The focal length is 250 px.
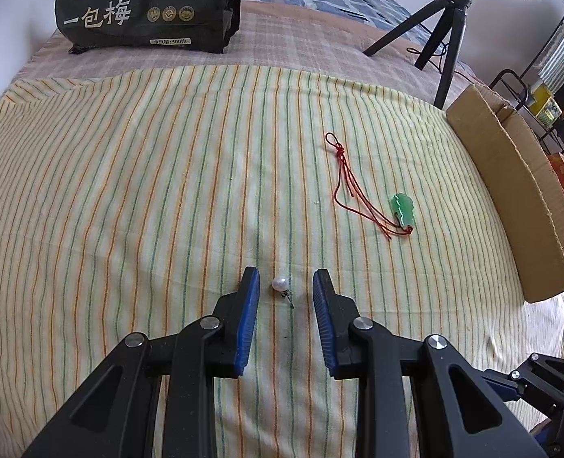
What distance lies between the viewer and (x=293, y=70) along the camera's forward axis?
0.650 ft

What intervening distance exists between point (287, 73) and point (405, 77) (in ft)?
0.64

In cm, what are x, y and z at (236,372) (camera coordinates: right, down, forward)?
(-1.4, 4.5, 6.8)

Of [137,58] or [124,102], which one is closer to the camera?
[124,102]

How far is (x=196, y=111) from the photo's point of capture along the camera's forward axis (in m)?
0.16

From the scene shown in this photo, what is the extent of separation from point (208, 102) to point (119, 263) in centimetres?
12.9

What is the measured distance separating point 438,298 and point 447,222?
66 millimetres

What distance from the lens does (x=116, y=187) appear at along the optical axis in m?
0.13

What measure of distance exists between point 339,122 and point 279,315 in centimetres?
15.2

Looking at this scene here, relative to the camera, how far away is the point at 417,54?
13.07 inches

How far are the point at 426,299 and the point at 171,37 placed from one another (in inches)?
12.51

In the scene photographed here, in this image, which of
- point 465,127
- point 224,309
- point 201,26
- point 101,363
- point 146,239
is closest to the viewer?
point 101,363

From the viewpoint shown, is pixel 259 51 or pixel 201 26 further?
pixel 259 51

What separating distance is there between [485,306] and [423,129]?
18.0 centimetres

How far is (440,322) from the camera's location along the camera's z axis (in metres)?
0.14

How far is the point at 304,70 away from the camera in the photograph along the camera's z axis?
8.37 inches

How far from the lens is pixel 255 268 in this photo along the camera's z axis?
118 millimetres

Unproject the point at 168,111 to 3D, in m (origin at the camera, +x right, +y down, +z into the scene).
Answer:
(-0.084, -0.085, 0.155)

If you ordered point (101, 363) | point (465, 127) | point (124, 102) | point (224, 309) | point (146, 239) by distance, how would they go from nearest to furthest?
point (101, 363), point (224, 309), point (146, 239), point (124, 102), point (465, 127)

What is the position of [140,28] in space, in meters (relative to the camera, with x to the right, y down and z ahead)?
(-0.147, -0.202, 0.163)

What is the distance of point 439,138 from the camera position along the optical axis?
0.21m

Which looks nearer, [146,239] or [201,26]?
[146,239]

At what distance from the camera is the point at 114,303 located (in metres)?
0.10
